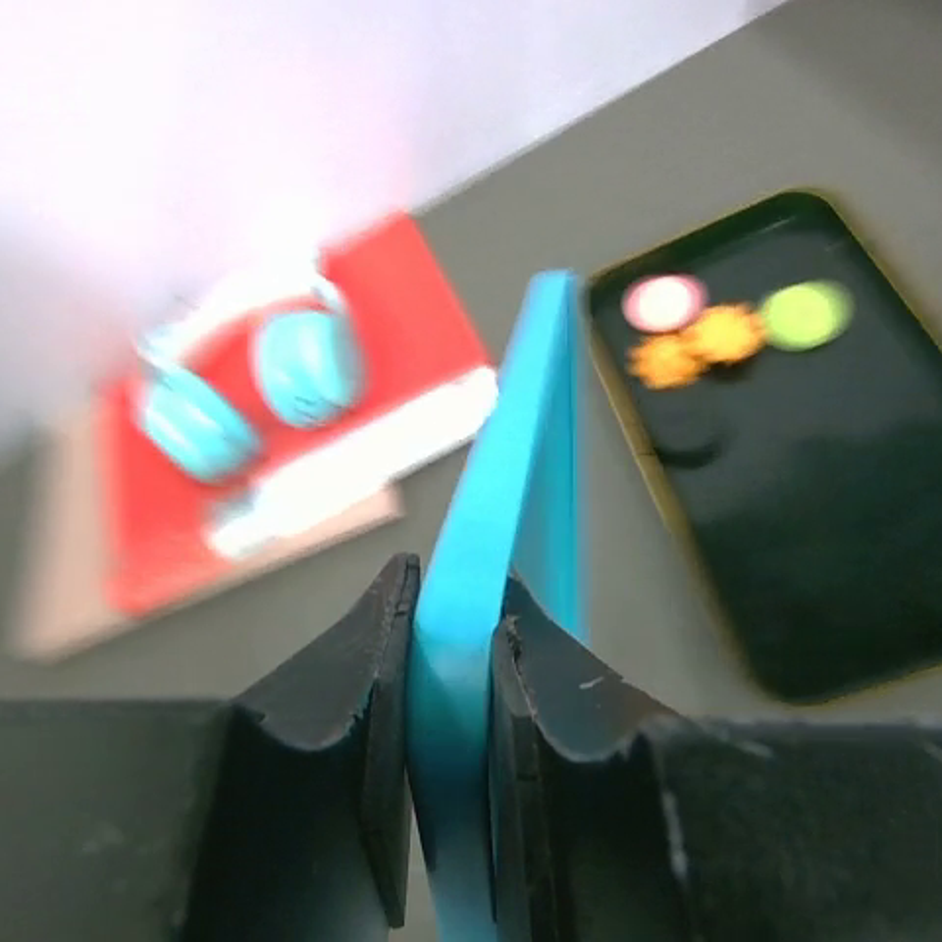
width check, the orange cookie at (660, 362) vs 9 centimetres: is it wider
no

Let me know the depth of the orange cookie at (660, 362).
494 millimetres

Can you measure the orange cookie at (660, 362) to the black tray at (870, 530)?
160 millimetres

